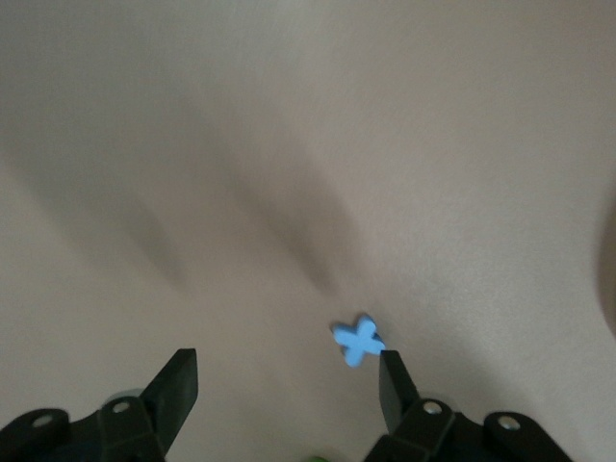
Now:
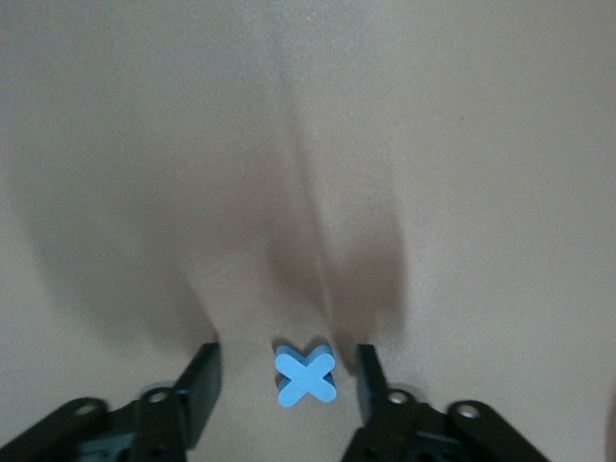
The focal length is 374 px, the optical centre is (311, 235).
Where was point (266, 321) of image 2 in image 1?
[319, 313]
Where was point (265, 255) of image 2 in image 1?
[301, 269]
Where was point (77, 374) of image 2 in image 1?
[210, 388]
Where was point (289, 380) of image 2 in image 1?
[348, 348]
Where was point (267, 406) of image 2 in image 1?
[341, 370]
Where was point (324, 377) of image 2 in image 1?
[372, 337]
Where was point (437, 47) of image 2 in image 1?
[364, 88]
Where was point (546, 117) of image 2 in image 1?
[462, 103]
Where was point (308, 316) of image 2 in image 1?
[346, 299]
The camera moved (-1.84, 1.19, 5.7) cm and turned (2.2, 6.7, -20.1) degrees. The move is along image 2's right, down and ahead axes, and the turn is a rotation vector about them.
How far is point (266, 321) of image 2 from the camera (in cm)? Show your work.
Same point in image 1: (319, 313)
Lens distortion: small
Corrected for the turn = (319, 313) rotated by (-2.2, -6.7, 20.1) degrees = (246, 319)
Shift in x = 246 − 266 = -20 px
Pixels from centre = 246 − 311 = -65 px
Depth = (focal length × move right − pixels from centre × move ahead) ÷ shift = (374 × (-1.84) − (-65) × 5.7) ÷ (-20) = (-688.16 − (-370.5)) ÷ (-20) = -317.66 ÷ (-20) = 15.9 cm
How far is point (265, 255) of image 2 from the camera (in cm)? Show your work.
Same point in image 1: (301, 269)
Lens distortion: small
Corrected for the turn = (301, 269) rotated by (-2.2, -6.7, 20.1) degrees = (244, 270)
Shift in x = 244 − 265 = -21 px
Pixels from centre = 244 − 311 = -67 px
Depth = (focal length × move right − pixels from centre × move ahead) ÷ shift = (374 × (-1.84) − (-67) × 5.7) ÷ (-21) = (-688.16 − (-381.9)) ÷ (-21) = -306.26 ÷ (-21) = 14.6 cm
